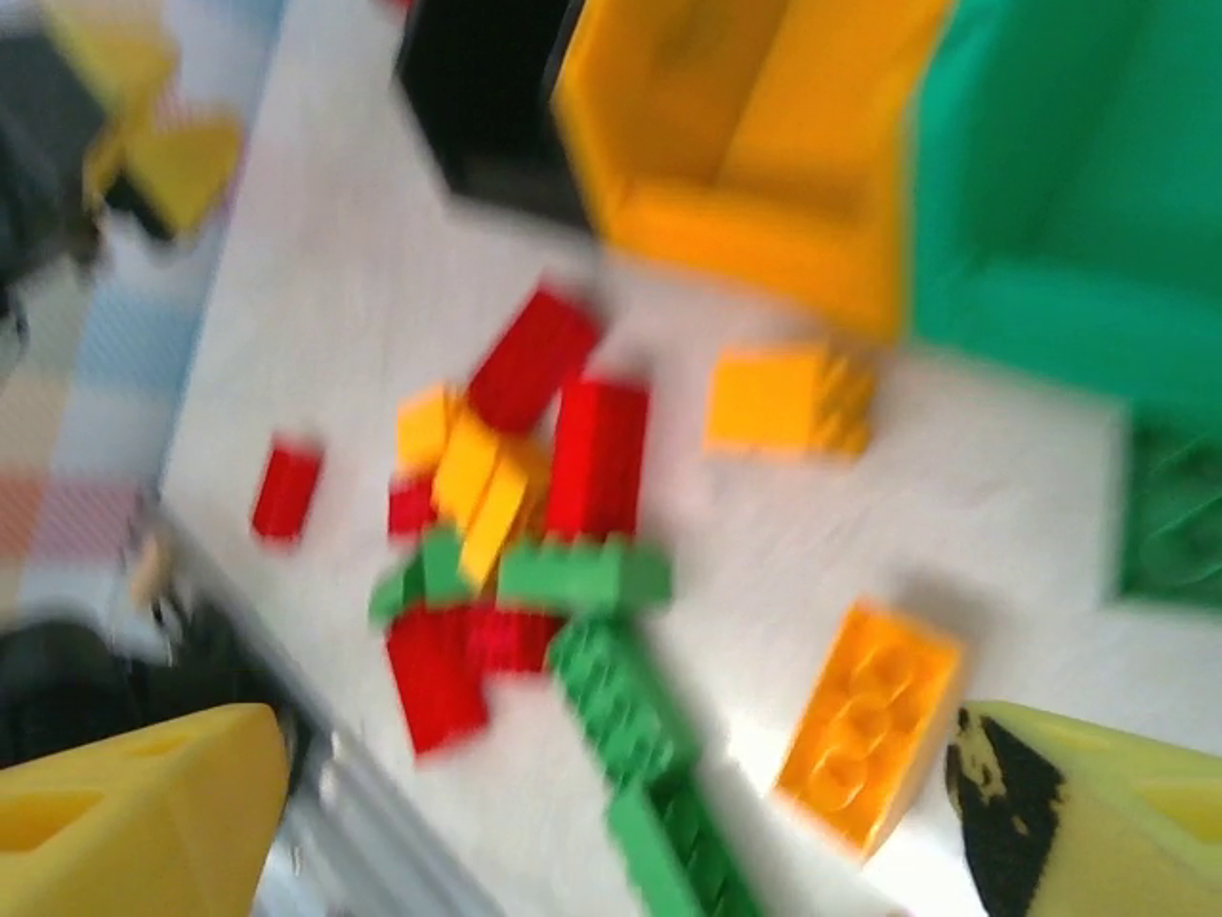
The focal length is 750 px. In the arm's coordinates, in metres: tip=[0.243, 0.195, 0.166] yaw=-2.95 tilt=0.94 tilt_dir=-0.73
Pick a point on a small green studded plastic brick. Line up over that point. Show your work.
Small green studded plastic brick: at (638, 734)
Going straight down, the gripper lands at: (952, 688)
Error right in the image: about -0.107 m
Error up in the image: about -0.017 m
Image right, in the arm's axes = (cos(yaw), sin(yaw)) = (cos(-2.95), sin(-2.95)) = (-0.982, -0.190)
Image up, in the arm's axes = (-sin(yaw), cos(yaw)) = (0.190, -0.982)
Move = error right * image right + error up * image up = -0.107 * (-0.982, -0.190) + (-0.017) * (0.190, -0.982) = (0.102, 0.037) m
Target = tip + move = (0.243, 0.195) + (0.102, 0.037) = (0.345, 0.232) m
Distance to move = sqrt(0.102^2 + 0.037^2) = 0.109 m
Lined up before moving (within 0.02 m)? 0.109 >= 0.02, so no
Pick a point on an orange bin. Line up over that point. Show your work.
Orange bin: at (732, 128)
Going straight down, the gripper lands at: (952, 688)
Error right in the image: about -0.058 m
Error up in the image: about 0.203 m
Image right, in the arm's axes = (cos(yaw), sin(yaw)) = (cos(-2.95), sin(-2.95)) = (-0.982, -0.190)
Image up, in the arm's axes = (-sin(yaw), cos(yaw)) = (0.190, -0.982)
Move = error right * image right + error up * image up = -0.058 * (-0.982, -0.190) + 0.203 * (0.190, -0.982) = (0.096, -0.188) m
Target = tip + move = (0.243, 0.195) + (0.096, -0.188) = (0.339, 0.007) m
Distance to move = sqrt(0.096^2 + (-0.188)^2) = 0.211 m
Lined up before moving (within 0.02 m)? 0.211 >= 0.02, so no
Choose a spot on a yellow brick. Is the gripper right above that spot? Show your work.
Yellow brick: at (422, 430)
Going straight down, the gripper lands at: (952, 688)
Error right in the image: about -0.222 m
Error up in the image: about 0.112 m
Image right, in the arm's axes = (cos(yaw), sin(yaw)) = (cos(-2.95), sin(-2.95)) = (-0.982, -0.190)
Image up, in the arm's axes = (-sin(yaw), cos(yaw)) = (0.190, -0.982)
Move = error right * image right + error up * image up = -0.222 * (-0.982, -0.190) + 0.112 * (0.190, -0.982) = (0.239, -0.068) m
Target = tip + move = (0.243, 0.195) + (0.239, -0.068) = (0.482, 0.127) m
Distance to move = sqrt(0.239^2 + (-0.068)^2) = 0.248 m
Lined up (within 0.02 m)? 0.248 >= 0.02, so no
